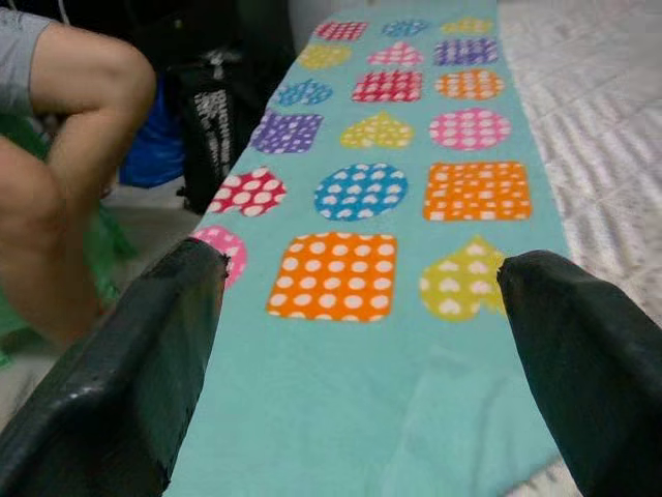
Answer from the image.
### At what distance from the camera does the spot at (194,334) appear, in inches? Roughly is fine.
3 in

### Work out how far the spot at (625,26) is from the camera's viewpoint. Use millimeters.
971 mm

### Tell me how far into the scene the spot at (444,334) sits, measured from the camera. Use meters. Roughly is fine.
0.42 m

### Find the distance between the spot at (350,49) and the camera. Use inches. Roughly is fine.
42 in

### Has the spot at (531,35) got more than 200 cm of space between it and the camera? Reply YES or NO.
NO

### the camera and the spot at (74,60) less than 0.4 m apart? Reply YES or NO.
NO

